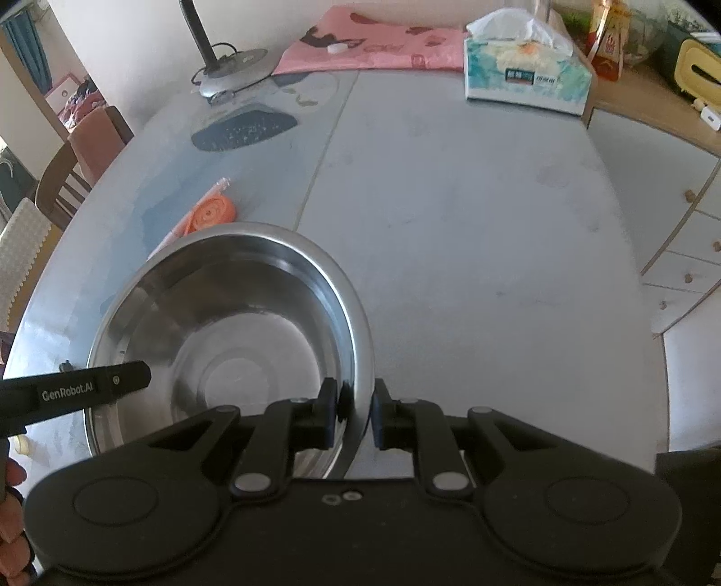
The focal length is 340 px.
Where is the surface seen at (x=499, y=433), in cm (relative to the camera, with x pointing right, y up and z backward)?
(3.6, -3.1, -7.4)

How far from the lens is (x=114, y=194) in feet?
1.385

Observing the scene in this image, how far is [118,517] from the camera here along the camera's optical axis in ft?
0.124

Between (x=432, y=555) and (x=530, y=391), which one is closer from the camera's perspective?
(x=432, y=555)

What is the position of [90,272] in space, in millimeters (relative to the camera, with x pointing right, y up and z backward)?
(-352, 46, -345)

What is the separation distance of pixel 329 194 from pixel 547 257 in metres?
0.209

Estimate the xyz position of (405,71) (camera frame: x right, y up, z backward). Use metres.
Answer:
(0.080, 0.363, -0.419)

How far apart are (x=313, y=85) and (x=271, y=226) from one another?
40.7cm

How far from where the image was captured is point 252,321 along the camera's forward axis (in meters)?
0.196

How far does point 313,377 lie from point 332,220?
0.543ft

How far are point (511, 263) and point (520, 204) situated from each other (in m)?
0.069

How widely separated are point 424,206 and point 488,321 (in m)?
0.121

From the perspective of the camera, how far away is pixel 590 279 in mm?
225

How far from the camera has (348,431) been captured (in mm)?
122

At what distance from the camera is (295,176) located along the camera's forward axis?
33.6cm

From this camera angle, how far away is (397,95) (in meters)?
0.384

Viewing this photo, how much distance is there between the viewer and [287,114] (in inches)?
16.06

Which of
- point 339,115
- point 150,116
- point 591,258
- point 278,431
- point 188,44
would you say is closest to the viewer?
point 278,431

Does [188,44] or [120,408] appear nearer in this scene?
[120,408]

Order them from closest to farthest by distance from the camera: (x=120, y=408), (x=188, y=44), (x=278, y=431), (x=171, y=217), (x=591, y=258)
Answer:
(x=278, y=431)
(x=120, y=408)
(x=591, y=258)
(x=171, y=217)
(x=188, y=44)

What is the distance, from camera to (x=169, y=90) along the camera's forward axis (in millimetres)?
743

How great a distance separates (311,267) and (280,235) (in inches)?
0.99
